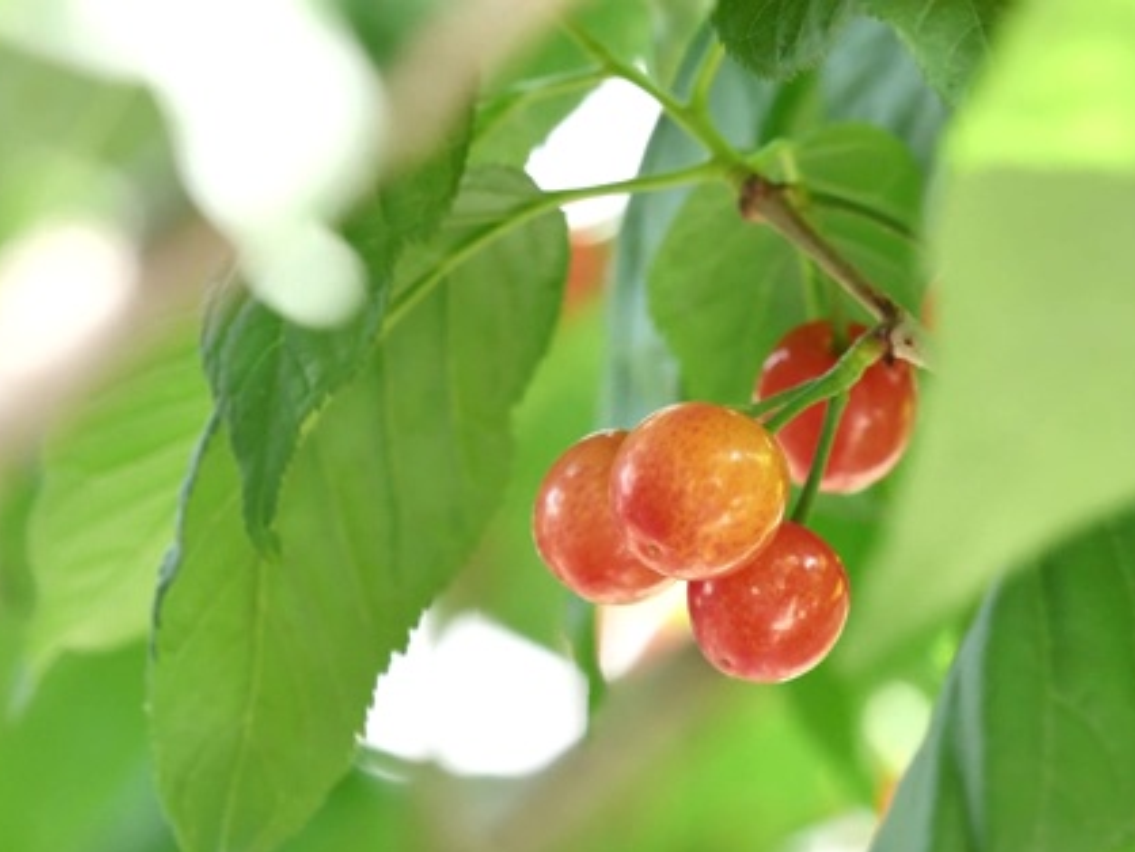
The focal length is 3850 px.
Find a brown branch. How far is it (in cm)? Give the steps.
Pixel: (829, 261)
Opposite edges: (745, 177), (924, 356)
Size in pixels = √((924 − 745)² + (356 − 177)²) = 253 px
True size ≈ 3.1 cm
Depth = focal length × true size ÷ size in pixels = 3850 × 3.1 ÷ 253 = 47.2 cm
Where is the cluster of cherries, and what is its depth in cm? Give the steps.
Pixel: (729, 508)
Opposite edges: (571, 590), (913, 408)
Size in pixels = √((913 − 571)² + (590 − 408)²) = 387 px
True size ≈ 4.5 cm
Depth = focal length × true size ÷ size in pixels = 3850 × 4.5 ÷ 387 = 44.8 cm
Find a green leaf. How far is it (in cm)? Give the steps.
Pixel: (346, 541)
Opposite edges: (183, 850), (530, 188)
Size in pixels = √((530 − 183)² + (850 − 188)²) = 747 px
True size ≈ 9.7 cm
Depth = focal length × true size ÷ size in pixels = 3850 × 9.7 ÷ 747 = 50.0 cm
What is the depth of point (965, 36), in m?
0.414
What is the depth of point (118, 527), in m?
0.543
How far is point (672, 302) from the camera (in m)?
0.530
